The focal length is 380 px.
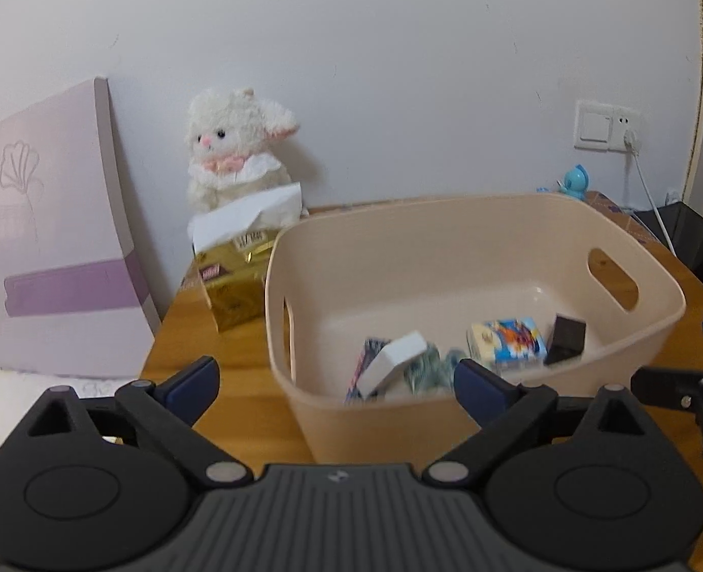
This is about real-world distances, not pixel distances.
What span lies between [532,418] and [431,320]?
0.296m

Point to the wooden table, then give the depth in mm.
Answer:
(236,346), 370 mm

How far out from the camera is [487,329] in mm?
326

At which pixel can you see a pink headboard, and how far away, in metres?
(33,245), 0.498 metres

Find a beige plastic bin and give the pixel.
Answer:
[490, 224]

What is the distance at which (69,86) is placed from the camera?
1.419 feet

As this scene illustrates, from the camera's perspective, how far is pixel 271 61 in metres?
0.470

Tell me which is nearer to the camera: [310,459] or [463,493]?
[463,493]

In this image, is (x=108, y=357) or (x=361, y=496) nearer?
(x=361, y=496)

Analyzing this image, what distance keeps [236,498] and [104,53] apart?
2.140ft

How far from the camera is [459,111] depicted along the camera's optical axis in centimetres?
53.2

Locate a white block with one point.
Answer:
[395,353]

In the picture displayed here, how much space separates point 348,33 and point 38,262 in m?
0.652

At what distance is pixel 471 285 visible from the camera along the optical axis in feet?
1.261

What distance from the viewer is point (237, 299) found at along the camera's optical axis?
1.235 feet

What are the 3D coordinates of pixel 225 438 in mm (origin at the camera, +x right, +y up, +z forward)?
(-103, -127, 283)

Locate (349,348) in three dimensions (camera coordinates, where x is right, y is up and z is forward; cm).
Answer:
(-0.2, -5.9, 35.7)

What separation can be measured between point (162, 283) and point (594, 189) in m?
0.866

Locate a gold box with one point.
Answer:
(236, 269)

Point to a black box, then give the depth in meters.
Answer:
(566, 338), 0.296 meters

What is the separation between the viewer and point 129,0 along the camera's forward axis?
1.230 feet

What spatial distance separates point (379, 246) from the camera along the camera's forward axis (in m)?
0.345

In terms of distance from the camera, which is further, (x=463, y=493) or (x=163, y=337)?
(x=163, y=337)
